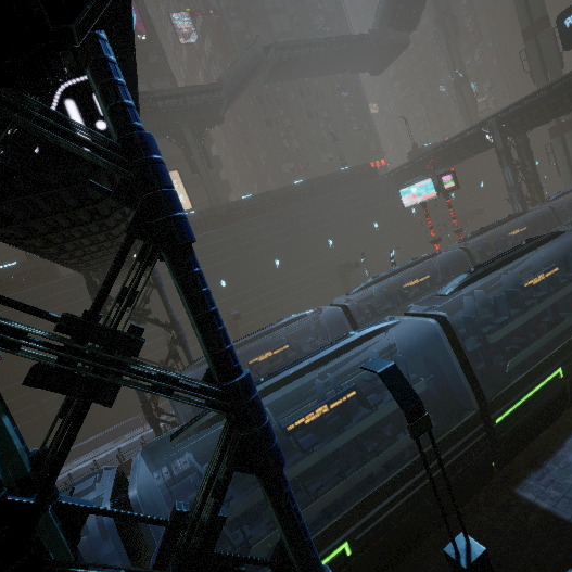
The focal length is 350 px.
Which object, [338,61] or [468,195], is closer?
[338,61]

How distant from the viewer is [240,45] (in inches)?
1695

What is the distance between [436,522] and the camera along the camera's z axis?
337 inches

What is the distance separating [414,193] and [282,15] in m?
36.8

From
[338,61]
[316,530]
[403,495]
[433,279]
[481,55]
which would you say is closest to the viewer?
[316,530]

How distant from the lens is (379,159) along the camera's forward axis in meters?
51.3

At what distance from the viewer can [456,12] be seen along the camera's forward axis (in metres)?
62.2

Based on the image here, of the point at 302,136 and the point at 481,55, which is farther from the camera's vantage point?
the point at 481,55

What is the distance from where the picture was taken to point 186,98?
31.6 metres

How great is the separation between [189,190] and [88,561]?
3817 centimetres

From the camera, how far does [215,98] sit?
32.7 metres

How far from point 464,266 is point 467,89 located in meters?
41.8

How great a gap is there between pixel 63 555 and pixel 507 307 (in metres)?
11.5

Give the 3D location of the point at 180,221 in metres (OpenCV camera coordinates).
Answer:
(-1.18, -0.73, 4.05)

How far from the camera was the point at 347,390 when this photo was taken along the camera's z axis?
25.8ft

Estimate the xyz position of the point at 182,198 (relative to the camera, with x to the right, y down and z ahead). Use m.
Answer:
(-11.68, -10.11, 40.85)

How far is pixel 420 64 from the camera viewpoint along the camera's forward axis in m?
74.5

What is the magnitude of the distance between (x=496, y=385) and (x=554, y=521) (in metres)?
3.40

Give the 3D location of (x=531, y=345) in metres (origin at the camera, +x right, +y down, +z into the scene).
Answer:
(7.52, 1.82, 10.12)

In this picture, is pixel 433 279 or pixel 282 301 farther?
pixel 282 301

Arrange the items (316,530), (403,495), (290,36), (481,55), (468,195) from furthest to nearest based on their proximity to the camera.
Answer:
(481,55), (290,36), (468,195), (403,495), (316,530)

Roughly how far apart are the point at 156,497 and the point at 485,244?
21.7 m

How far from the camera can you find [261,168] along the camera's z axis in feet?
158
